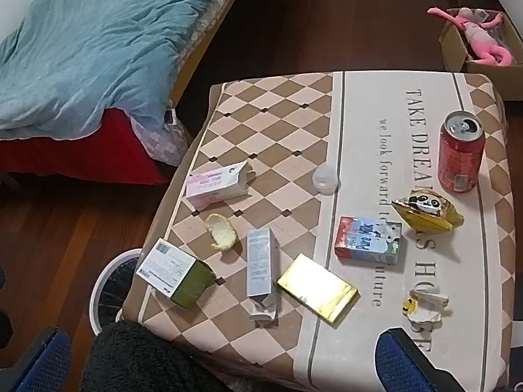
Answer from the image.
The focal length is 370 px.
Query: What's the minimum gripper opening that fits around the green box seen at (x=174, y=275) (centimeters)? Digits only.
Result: 8.1
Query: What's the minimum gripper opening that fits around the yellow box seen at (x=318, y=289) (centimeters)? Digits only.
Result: 6.7
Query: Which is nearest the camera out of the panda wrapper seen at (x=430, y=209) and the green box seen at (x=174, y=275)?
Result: panda wrapper
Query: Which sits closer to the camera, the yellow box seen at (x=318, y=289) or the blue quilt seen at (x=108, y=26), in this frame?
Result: yellow box
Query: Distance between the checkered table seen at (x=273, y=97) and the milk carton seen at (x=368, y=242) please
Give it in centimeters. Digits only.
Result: 42.2
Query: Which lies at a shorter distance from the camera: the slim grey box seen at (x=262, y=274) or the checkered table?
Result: slim grey box
